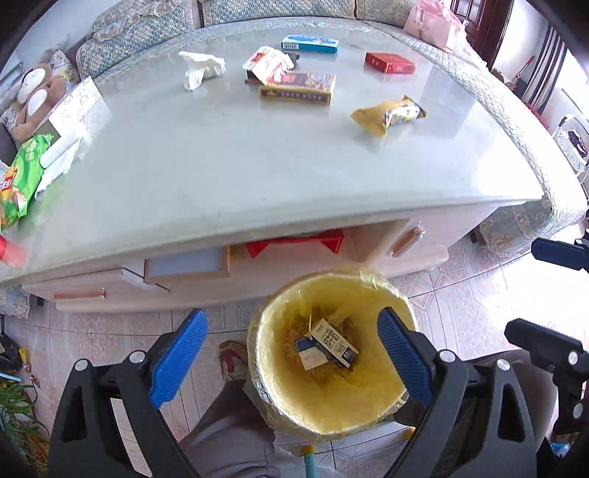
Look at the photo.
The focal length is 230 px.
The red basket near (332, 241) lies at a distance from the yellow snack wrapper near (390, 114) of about 32 cm.
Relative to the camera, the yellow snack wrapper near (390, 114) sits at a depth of 19 cm.
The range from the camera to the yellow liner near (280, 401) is 27 cm.
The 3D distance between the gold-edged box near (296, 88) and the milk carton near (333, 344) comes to 50 cm.
